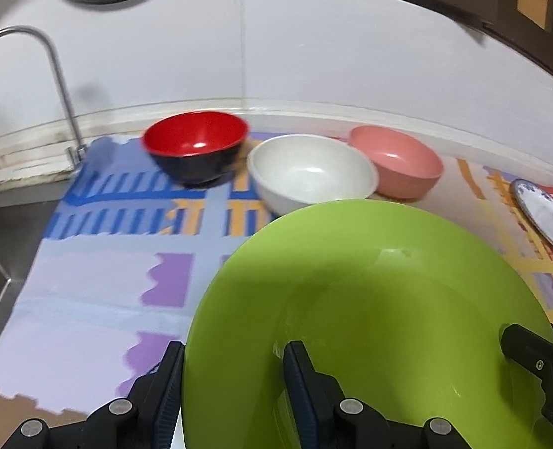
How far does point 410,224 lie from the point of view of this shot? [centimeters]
approx. 17.7 cm

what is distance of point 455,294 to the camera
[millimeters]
approx. 159 mm

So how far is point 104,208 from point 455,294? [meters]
approx. 0.350 m

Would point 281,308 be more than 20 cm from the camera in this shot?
no

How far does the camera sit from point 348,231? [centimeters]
approx. 16.6 cm

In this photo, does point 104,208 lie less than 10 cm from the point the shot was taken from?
no

